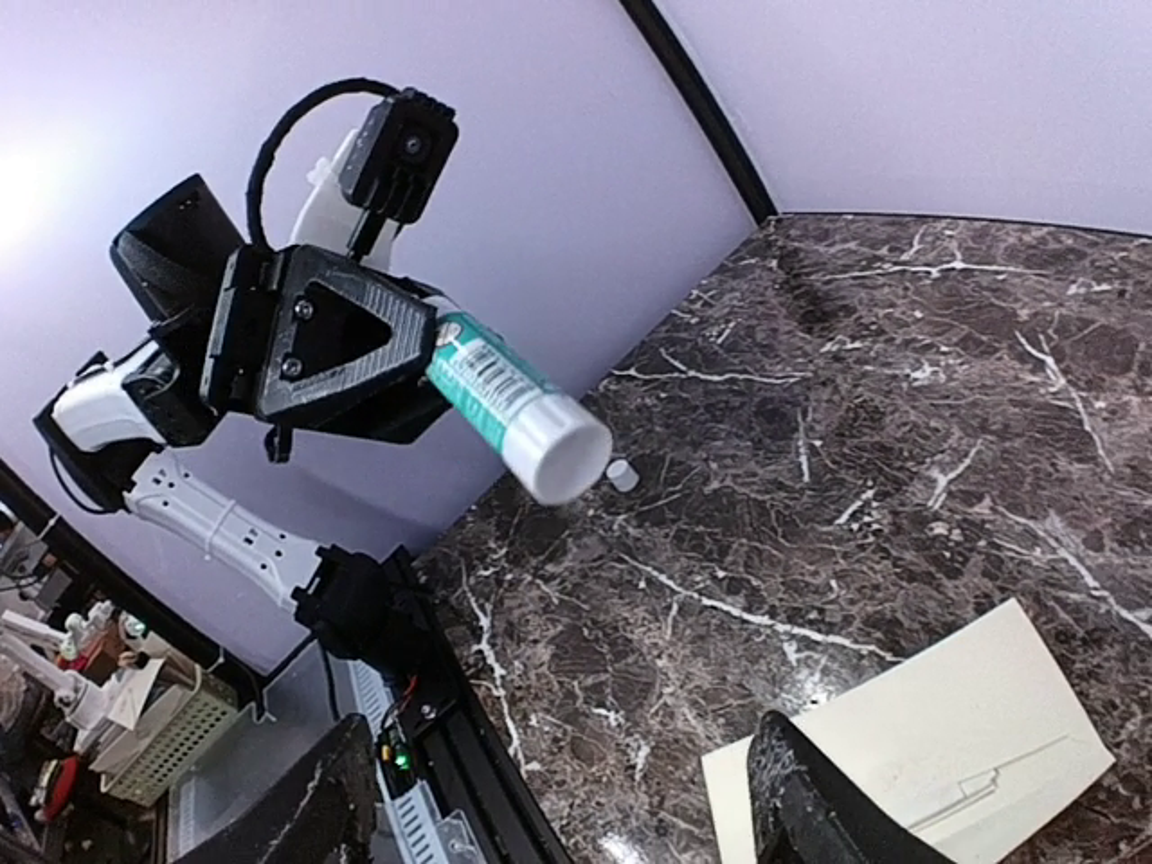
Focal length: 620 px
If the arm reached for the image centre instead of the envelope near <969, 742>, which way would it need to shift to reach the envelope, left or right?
Right
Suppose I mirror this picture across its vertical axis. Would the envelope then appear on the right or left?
Left
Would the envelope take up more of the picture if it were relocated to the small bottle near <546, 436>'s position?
Yes
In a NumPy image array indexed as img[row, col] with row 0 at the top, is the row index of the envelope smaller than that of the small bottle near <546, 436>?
No
